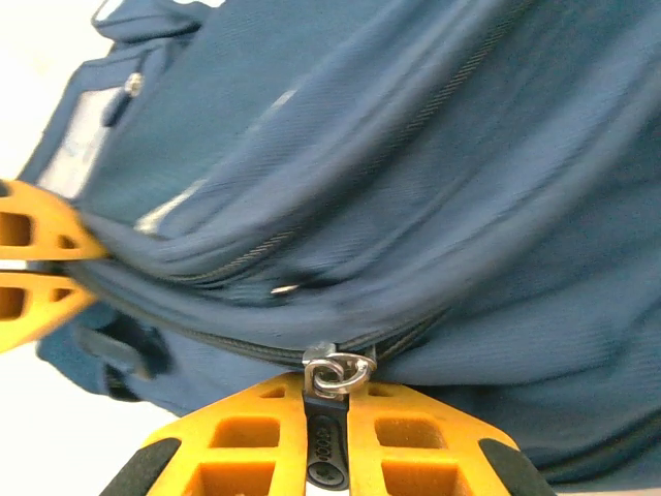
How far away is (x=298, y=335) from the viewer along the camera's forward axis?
0.265 feet

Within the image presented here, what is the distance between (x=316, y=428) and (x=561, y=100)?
8.6 centimetres

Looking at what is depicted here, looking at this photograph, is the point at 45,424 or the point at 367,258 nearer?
the point at 367,258

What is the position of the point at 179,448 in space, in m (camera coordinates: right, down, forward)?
(-0.023, 0.031, 0.061)

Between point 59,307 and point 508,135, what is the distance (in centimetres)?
13.4

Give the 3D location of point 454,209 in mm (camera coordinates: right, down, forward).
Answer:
(27, -8, 89)

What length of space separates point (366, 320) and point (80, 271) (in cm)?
9.3

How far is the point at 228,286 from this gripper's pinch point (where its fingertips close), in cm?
3.8

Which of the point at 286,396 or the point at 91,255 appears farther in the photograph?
the point at 91,255

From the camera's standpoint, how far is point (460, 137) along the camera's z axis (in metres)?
0.092

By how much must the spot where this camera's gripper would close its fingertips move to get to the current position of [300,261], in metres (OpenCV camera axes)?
(-0.009, -0.032, 0.002)

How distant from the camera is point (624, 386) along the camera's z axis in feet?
0.283

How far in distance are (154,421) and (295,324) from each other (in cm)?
19.4

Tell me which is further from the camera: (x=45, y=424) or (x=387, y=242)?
(x=45, y=424)

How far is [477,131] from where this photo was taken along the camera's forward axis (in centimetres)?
9.2

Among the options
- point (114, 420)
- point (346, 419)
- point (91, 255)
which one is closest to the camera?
point (346, 419)

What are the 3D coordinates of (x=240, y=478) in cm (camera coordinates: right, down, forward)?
(-1.4, 3.5, 6.0)

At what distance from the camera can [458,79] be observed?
3.42 inches

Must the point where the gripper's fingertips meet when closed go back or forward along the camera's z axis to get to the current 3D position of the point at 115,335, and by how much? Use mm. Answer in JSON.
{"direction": "forward", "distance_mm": 44}

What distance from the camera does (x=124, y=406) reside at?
243mm

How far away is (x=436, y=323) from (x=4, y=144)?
67.3cm

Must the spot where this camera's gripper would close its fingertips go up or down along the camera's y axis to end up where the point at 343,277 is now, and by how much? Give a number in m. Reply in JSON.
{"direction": "up", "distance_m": 0.029}

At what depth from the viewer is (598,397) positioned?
0.088m

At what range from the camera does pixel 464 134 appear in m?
0.092

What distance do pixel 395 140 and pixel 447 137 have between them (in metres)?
0.013

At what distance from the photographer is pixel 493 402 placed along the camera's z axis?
96 millimetres

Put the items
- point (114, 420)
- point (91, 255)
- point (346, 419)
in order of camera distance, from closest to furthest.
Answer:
point (346, 419) → point (91, 255) → point (114, 420)
